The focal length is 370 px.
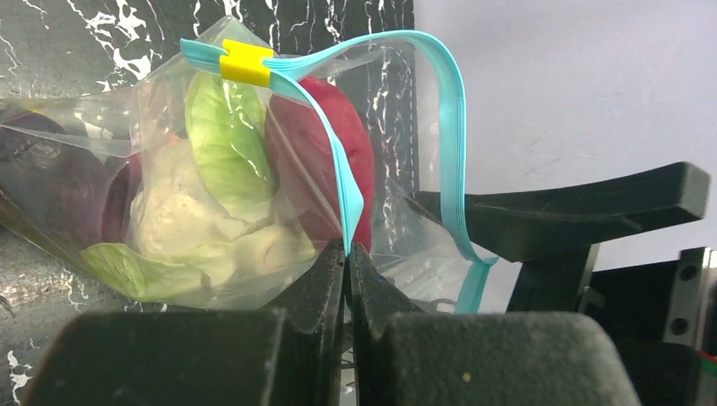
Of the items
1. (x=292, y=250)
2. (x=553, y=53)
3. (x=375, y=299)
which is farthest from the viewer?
(x=553, y=53)

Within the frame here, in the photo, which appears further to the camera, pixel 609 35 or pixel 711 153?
pixel 609 35

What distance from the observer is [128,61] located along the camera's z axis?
0.937ft

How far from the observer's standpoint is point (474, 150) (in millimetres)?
689

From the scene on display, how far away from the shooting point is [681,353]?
0.360 feet

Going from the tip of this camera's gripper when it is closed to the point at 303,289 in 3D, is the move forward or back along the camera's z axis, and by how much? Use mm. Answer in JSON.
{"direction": "back", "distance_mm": 56}

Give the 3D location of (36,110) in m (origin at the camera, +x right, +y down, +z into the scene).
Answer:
(-0.204, -0.062, 0.234)

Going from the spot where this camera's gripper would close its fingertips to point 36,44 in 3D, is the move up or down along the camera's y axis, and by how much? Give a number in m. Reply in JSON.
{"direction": "up", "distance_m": 0.126}

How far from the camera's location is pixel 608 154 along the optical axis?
0.568 meters

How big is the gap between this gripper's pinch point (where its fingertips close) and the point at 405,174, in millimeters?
521

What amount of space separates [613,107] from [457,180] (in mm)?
531

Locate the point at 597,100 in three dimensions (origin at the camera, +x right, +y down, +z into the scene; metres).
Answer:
(0.384, -0.166, 0.565)

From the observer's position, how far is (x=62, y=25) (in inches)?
9.90

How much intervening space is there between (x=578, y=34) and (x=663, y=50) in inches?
4.43

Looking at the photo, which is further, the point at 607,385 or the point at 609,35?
the point at 609,35

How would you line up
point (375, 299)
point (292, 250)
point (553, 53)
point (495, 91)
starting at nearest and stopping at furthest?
point (375, 299), point (292, 250), point (553, 53), point (495, 91)

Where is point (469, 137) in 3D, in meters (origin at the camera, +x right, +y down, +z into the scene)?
(0.223, -0.131, 0.691)

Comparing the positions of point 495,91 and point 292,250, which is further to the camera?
point 495,91

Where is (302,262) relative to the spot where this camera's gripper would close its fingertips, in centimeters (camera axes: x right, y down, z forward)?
(-2.1, 0.9, 2.4)

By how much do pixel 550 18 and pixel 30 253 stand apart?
2.365 feet

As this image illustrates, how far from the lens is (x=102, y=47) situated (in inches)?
10.67

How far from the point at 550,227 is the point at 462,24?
0.619 metres

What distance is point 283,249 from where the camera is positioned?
6.90 inches

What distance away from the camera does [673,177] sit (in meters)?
0.130

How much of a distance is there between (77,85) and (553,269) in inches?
13.02

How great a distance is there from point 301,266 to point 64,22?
0.249 m

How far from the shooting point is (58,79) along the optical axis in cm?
25.1
